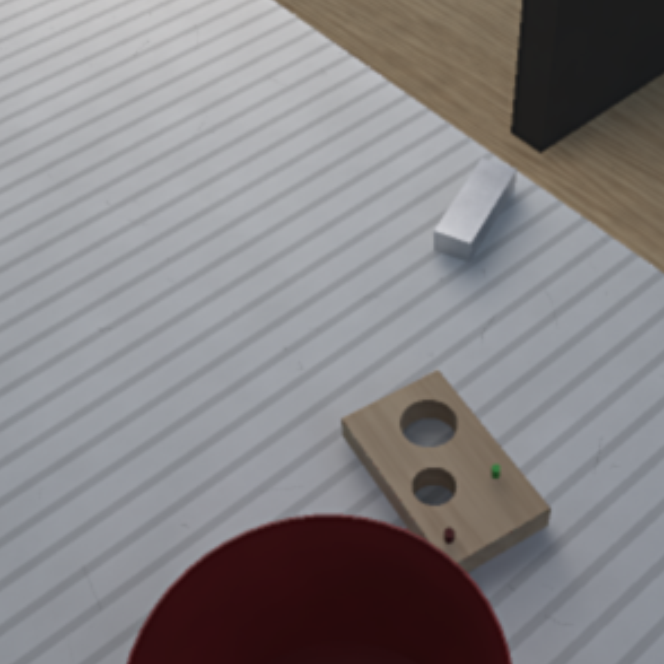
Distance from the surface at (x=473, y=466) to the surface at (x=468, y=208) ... 7.1 inches
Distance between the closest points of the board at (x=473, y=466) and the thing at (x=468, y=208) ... 3.7 inches
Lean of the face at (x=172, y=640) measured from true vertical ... 2 deg
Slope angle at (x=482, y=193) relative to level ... 1 deg
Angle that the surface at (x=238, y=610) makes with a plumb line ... 5 deg
